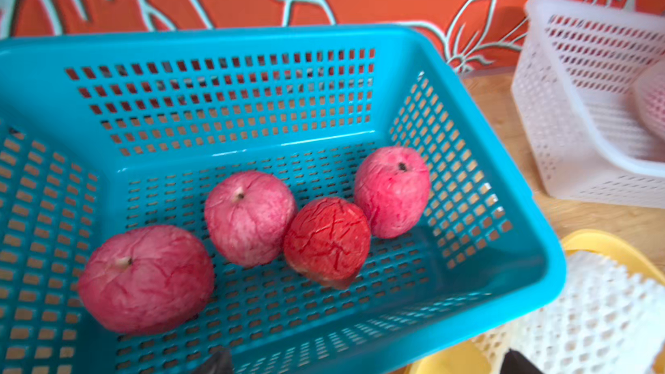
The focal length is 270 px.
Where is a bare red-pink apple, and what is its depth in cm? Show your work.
Pixel: (147, 281)
Edges: (130, 230), (162, 332)
Span in pixels = sqrt((162 - 130)**2 + (332 - 230)**2) = 107 px
Actual span ~ 6.7 cm
Distance from the camera = focal length * actual span / span in pixels = 270 * 6.7 / 107 = 16.9 cm
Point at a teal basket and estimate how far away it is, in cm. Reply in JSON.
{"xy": [117, 122], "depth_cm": 23.6}
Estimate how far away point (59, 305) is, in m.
0.185
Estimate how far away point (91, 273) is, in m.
0.163
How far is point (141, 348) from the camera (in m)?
0.205
